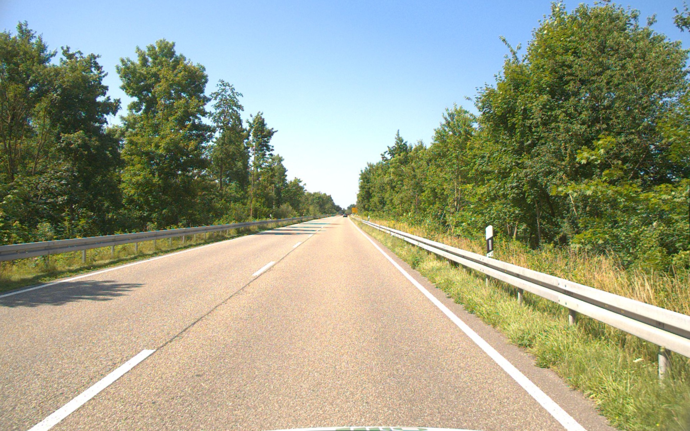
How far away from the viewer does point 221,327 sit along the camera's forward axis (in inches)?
305

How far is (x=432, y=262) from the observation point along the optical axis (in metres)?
15.1

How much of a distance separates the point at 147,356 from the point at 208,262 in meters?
11.5

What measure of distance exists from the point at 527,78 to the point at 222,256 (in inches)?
504

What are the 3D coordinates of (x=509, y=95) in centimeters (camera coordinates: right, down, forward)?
(607, -423, 2212)

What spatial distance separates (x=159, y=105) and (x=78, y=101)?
39.0 ft

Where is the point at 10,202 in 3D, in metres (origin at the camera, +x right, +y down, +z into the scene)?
(-11.53, -0.31, 19.68)

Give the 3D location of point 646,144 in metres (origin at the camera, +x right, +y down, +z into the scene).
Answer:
(9.54, -2.06, 18.70)

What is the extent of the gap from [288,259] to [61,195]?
11806 millimetres

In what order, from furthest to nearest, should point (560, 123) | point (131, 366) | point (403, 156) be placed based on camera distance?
point (403, 156)
point (560, 123)
point (131, 366)

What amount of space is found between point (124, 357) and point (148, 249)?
15939mm

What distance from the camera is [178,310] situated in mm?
9013

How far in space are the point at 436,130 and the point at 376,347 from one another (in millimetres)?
27522

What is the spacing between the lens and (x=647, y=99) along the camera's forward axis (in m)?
18.1

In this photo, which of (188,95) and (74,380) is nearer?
(74,380)

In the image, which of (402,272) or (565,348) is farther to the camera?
(402,272)

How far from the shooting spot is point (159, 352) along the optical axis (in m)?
6.36

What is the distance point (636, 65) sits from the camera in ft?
62.2

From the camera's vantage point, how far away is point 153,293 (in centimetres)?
1086

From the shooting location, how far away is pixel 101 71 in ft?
102

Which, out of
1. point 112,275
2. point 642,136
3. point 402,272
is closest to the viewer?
point 112,275

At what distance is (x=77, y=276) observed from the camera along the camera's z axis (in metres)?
13.3

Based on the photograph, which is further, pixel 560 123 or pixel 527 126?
pixel 527 126
